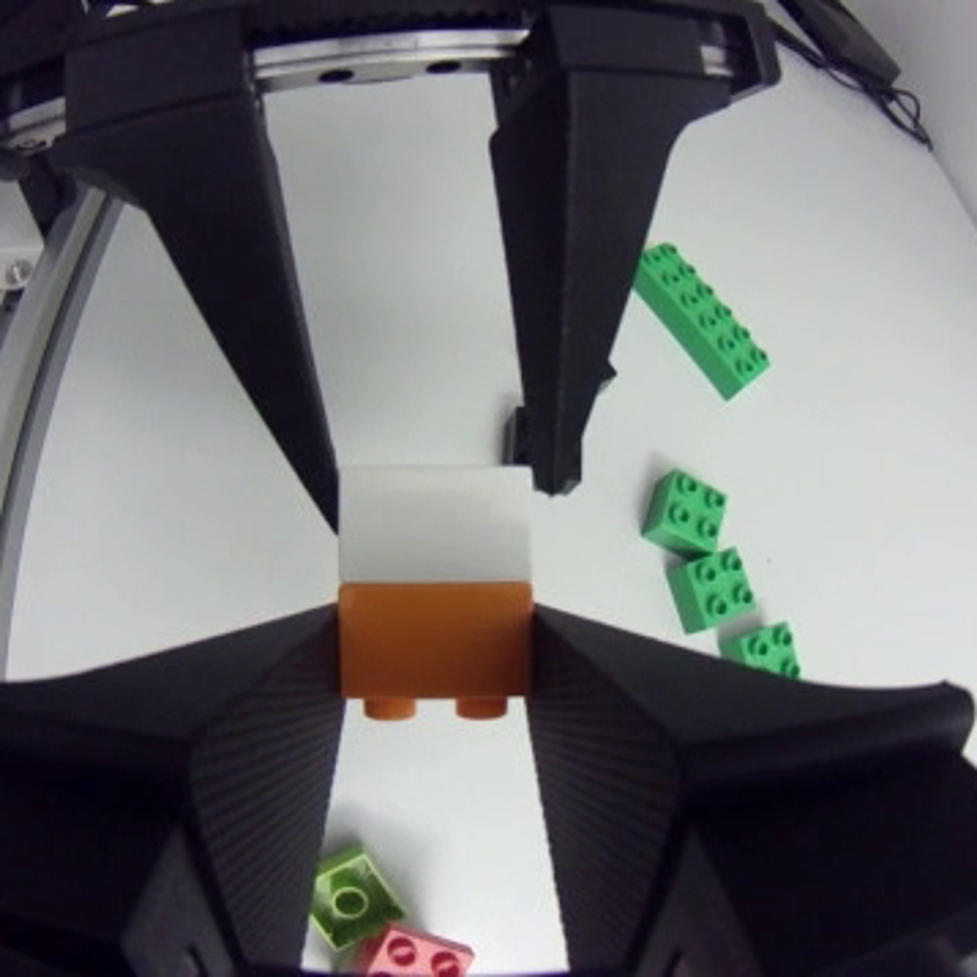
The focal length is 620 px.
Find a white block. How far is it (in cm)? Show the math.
Location: (435, 522)
Endpoints: (339, 525), (528, 525)
Apparent size = 528 - 339 = 189 px
Physical size: about 3.0 cm
Depth = focal length * physical size / apparent size = 620 * 3.0 / 189 = 9.8 cm
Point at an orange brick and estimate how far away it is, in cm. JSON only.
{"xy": [435, 637], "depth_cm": 9.6}
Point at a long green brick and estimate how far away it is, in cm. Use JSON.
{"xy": [697, 317], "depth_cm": 31.7}
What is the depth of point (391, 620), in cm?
9.6
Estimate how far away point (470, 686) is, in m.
0.095
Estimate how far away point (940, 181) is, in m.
0.557
